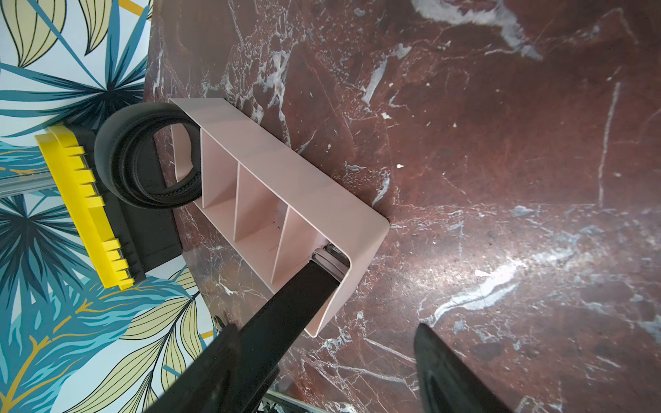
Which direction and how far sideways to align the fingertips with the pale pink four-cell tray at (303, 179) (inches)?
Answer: Left: 0.9 inches.
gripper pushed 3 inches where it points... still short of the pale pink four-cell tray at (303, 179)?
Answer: Yep.
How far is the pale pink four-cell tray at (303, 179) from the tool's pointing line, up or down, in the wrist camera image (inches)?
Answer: Up: 0.2 inches.
